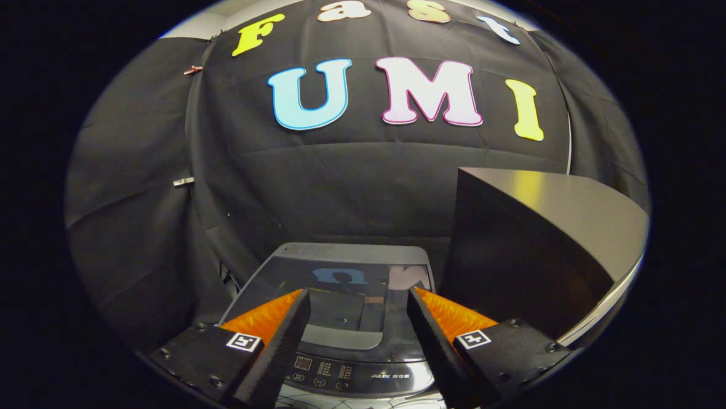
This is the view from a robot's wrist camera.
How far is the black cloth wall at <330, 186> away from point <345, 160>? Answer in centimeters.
12.1

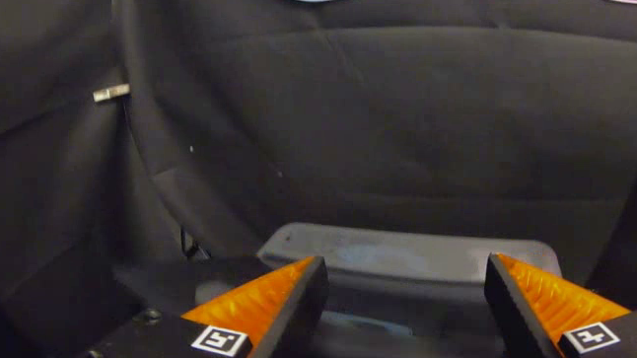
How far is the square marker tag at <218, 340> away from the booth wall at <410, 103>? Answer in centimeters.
54.3

